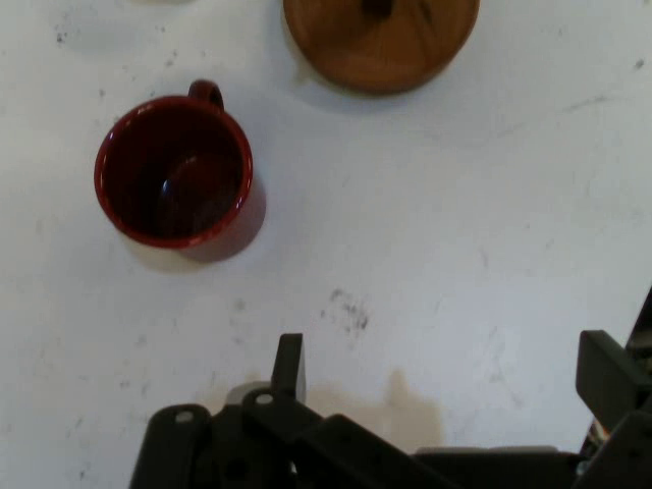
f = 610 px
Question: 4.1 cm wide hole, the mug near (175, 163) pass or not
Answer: No

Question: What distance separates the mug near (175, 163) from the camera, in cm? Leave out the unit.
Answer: 47.5

